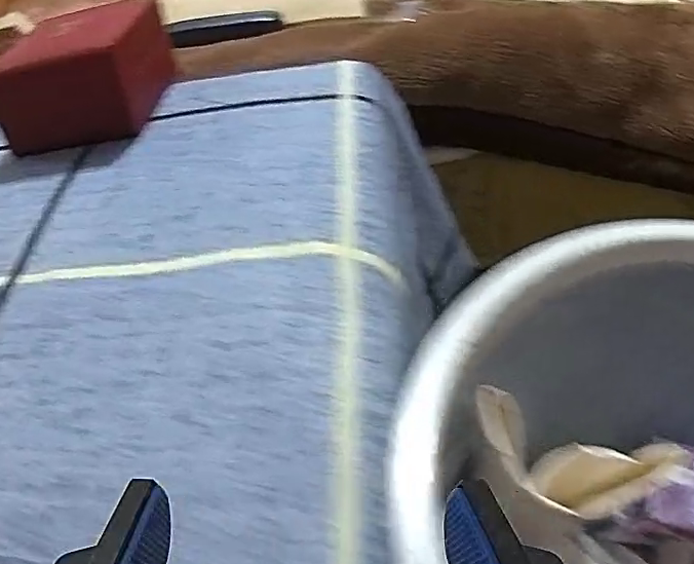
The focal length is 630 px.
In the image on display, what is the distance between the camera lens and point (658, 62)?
55.7 cm

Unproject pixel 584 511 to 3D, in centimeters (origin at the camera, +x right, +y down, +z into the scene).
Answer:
(7.1, 6.6, 16.9)

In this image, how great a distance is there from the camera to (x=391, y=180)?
12.89 inches

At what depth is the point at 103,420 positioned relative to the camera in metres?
0.20

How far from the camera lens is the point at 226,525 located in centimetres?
17.1

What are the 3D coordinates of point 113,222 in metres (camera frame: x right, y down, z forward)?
(-0.116, -0.031, 0.302)

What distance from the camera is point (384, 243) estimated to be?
277 millimetres

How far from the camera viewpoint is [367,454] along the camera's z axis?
186 mm

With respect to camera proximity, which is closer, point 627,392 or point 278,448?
point 278,448

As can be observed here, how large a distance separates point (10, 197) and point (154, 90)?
120mm

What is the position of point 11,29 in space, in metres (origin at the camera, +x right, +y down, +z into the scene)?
(-0.468, -0.374, 0.766)

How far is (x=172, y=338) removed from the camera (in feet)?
0.76

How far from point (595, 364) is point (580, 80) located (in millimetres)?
389

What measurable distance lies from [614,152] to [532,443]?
409 mm

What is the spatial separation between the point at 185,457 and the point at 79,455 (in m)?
0.04

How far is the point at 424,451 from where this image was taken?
18.1 cm

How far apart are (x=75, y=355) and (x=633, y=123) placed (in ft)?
1.76

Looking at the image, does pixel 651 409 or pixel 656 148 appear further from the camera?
pixel 656 148

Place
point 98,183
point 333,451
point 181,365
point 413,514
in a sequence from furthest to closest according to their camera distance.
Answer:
point 98,183 > point 181,365 > point 333,451 > point 413,514

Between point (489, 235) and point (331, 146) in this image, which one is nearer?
point (331, 146)

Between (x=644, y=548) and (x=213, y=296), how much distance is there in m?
0.22

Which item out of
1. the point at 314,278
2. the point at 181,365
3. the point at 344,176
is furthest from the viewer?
the point at 344,176

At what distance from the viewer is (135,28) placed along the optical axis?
362 mm
